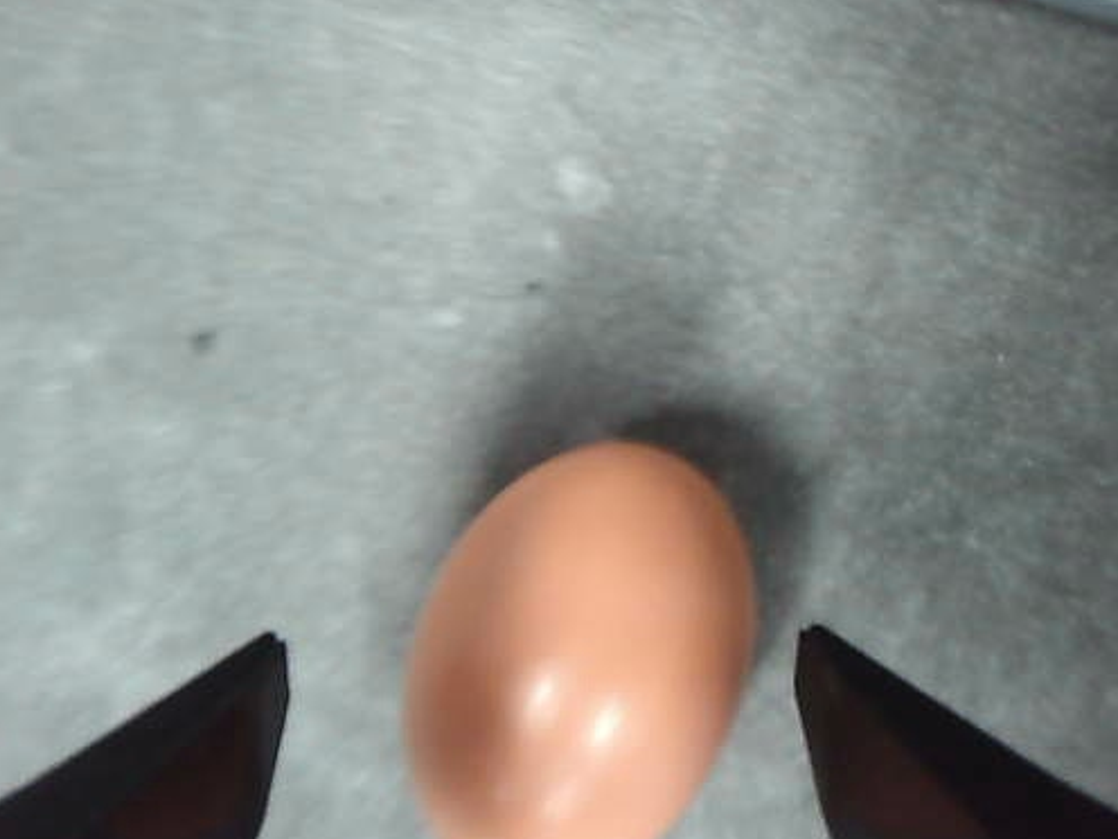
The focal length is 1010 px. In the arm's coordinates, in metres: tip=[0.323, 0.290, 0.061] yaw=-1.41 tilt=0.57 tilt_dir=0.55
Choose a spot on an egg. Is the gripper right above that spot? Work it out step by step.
Egg: pixel (580, 659)
Spot straight below the gripper: (548, 662)
Error right in the image: about 0.004 m
Error up in the image: about 0.000 m
Image right, in the arm's axes = (cos(yaw), sin(yaw)) = (cos(-1.41), sin(-1.41)) = (0.160, -0.987)
Image up, in the arm's axes = (-sin(yaw), cos(yaw)) = (0.987, 0.160)
Move = error right * image right + error up * image up = 0.004 * (0.160, -0.987) + 0.000 * (0.987, 0.160) = (0.001, -0.004) m
Goal = tip + move = (0.323, 0.290) + (0.001, -0.004) = (0.324, 0.286) m
Distance to move = sqrt(0.001^2 + (-0.004)^2) = 0.004 m
Lined up (within 0.02 m)? 0.004 < 0.02, so yes
